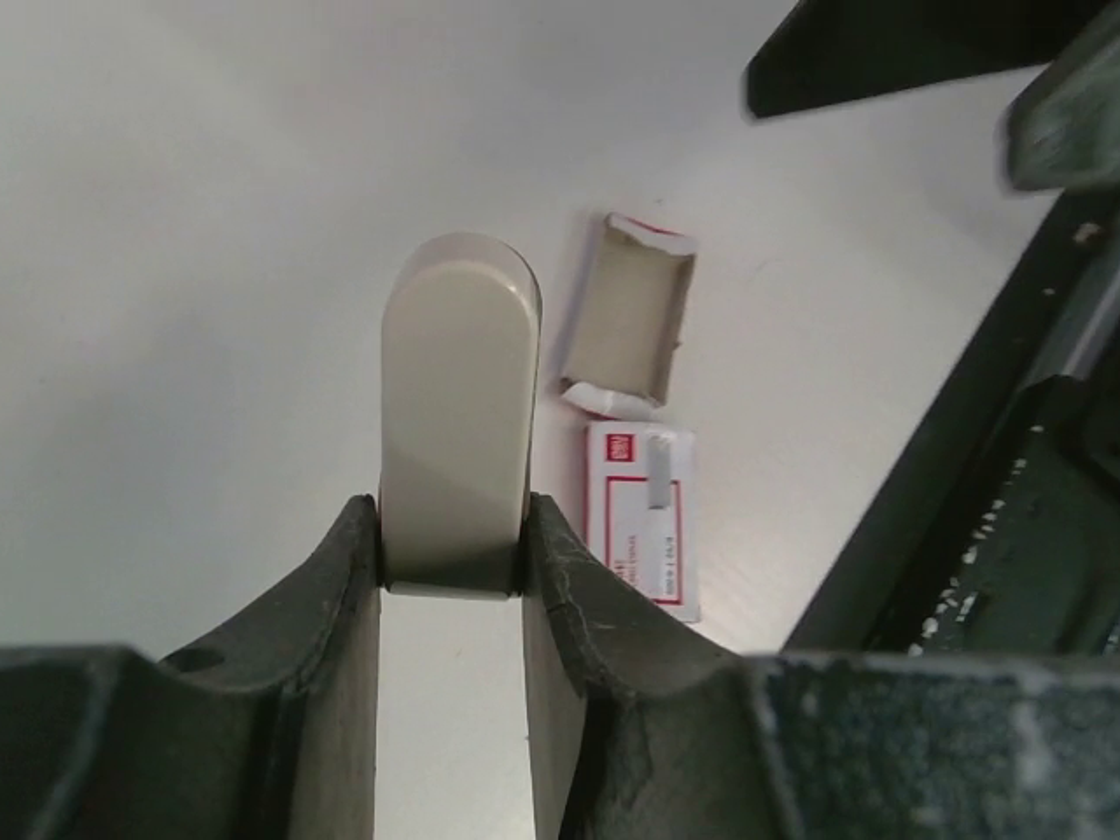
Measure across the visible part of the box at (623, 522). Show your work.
Real size ≈ 3.6 cm
Edges: (586, 524), (690, 520)
Size in the image = √((690 - 586)² + (524 - 520)²) = 104 px
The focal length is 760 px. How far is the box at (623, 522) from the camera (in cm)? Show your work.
Depth = focal length × real size / size in the image = 760 × 3.6 / 104 = 26.3 cm
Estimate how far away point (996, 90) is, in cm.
35.5
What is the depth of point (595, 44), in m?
0.33
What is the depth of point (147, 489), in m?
0.25
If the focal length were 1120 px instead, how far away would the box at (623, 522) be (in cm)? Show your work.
Depth = focal length × real size / size in the image = 1120 × 3.6 / 104 = 38.8 cm
